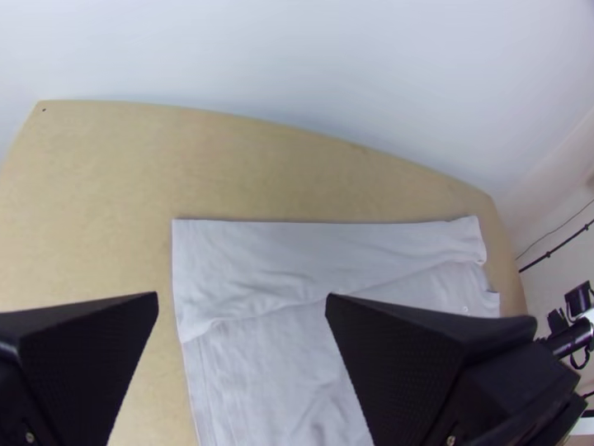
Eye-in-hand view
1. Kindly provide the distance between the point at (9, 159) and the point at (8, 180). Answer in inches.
1.6 inches
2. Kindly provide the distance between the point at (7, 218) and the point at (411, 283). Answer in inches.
22.9 inches
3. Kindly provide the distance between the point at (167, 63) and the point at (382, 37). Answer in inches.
13.2 inches
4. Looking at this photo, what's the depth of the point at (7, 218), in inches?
8.1 inches
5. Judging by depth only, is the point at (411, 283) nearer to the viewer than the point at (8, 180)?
No
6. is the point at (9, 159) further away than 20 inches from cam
No
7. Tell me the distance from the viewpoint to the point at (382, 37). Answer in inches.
14.6 inches
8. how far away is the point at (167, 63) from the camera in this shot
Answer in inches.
13.4 inches
